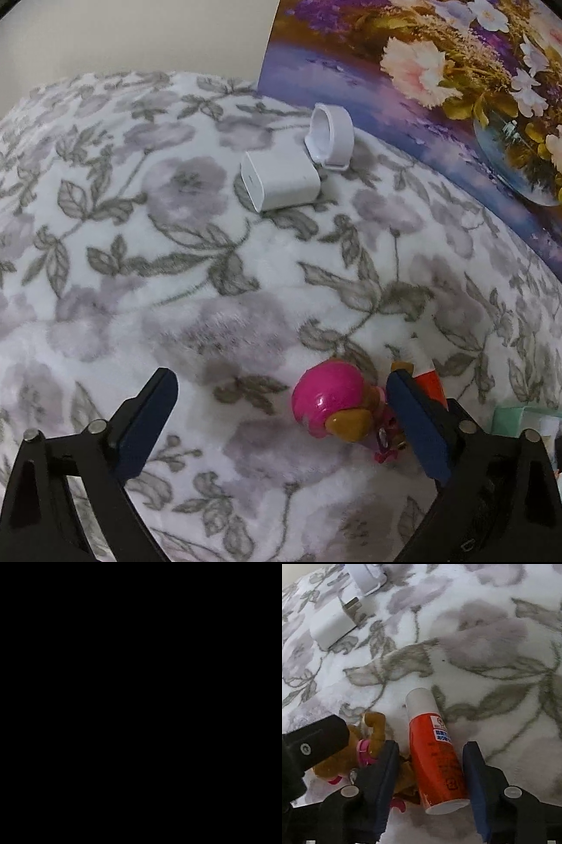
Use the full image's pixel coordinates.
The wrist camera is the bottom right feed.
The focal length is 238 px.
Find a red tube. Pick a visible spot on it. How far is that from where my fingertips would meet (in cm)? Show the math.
Where the fingertips would meet: at (430, 749), depth: about 12.9 cm
Red tube: at (438, 756), depth: about 11.2 cm
Forward = object depth - fingertip depth = 11.2 - 12.9 = -1.7 cm
Right of the fingertips: about 0.4 cm
Down from the fingertips: about -0.1 cm
Straight-line distance = sqrt(forward^2 + right^2 + down^2) = sqrt((-1.7)^2 + 0.4^2 + (-0.1)^2) = 1.7 cm
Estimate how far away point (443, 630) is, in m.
0.18
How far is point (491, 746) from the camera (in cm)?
12.7
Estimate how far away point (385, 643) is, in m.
0.20
